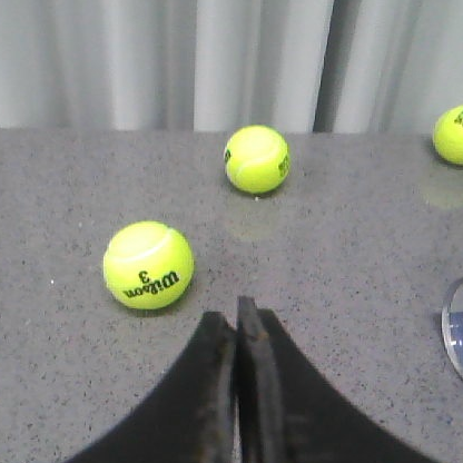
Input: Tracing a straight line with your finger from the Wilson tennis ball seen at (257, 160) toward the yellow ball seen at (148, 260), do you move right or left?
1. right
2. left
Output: 2
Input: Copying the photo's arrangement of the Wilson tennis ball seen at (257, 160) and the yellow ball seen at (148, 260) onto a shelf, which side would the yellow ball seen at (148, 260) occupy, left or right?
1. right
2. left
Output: 2
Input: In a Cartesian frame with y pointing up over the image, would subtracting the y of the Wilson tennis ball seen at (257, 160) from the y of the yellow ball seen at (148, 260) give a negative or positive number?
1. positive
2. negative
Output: 2
